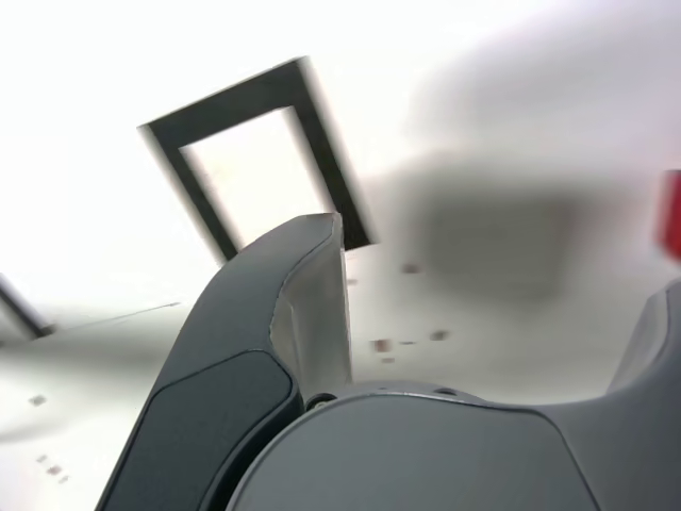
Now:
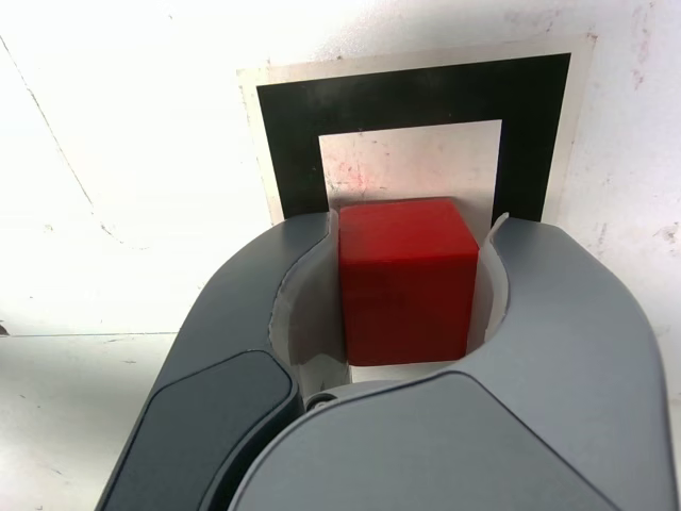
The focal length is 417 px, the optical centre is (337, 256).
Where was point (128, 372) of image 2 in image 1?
[138, 346]
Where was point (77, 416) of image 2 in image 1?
[118, 392]
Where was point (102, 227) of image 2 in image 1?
[91, 238]
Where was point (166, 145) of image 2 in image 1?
[108, 174]
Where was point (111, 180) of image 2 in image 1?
[86, 205]
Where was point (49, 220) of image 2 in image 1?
[61, 240]
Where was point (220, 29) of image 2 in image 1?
[112, 98]
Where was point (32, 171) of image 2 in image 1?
[44, 210]
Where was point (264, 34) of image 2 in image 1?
[135, 95]
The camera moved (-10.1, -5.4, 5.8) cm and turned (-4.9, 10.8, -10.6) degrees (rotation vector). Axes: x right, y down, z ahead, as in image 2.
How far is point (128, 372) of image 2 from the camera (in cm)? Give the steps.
Same point in image 1: (138, 346)
Lens distortion: small
Without the rotation = (138, 346) rotated by (4.9, -10.8, 10.6) degrees = (22, 268)
Disparity in x = 22 − 128 = -106 px
Pixels from centre = 22 − 337 = -315 px
Depth = (focal length × move right − pixels from centre × move ahead) ÷ disparity = (417 × (-10.1) − (-315) × 5.8) ÷ (-106) = (-4211.7 − (-1827)) ÷ (-106) = -2384.7 ÷ (-106) = 22.5 cm
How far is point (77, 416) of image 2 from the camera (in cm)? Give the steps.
Same point in image 1: (118, 392)
Lens distortion: small
Without the rotation = (118, 392) rotated by (4.9, -10.8, 10.6) degrees = (-10, 314)
Disparity in y = 314 − 416 = -102 px
Pixels from centre = 314 − 256 = 58 px
Depth = (focal length × move down − pixels from centre × move ahead) ÷ disparity = (417 × (-5.4) − 58 × 5.8) ÷ (-102) = (-2251.8 − 336.4) ÷ (-102) = -2588.2 ÷ (-102) = 25.4 cm
